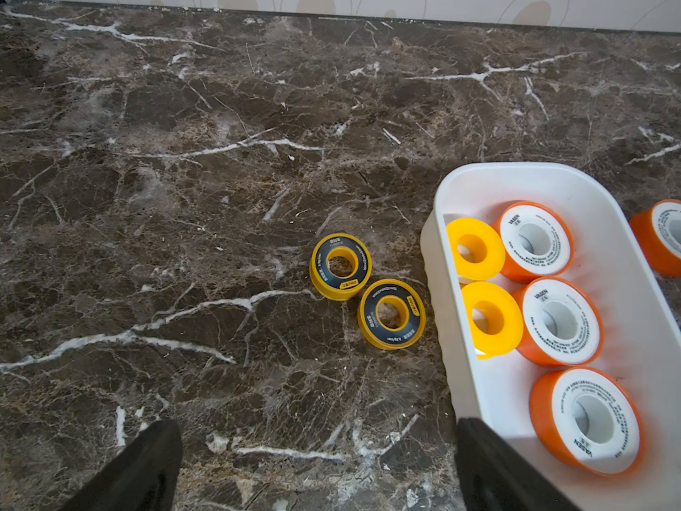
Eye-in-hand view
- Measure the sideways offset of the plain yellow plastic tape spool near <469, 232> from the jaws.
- right: 0.14 m
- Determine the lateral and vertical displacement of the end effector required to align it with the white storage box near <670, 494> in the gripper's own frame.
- right: 0.23 m and down: 0.13 m
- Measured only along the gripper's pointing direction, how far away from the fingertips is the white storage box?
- 0.05 m
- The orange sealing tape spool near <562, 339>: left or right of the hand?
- right
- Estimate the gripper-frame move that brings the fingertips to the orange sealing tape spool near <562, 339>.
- right: 0.21 m, down: 0.09 m and forward: 0.14 m
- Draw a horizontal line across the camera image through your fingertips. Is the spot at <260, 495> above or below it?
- below
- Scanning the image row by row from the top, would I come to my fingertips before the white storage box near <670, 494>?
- yes
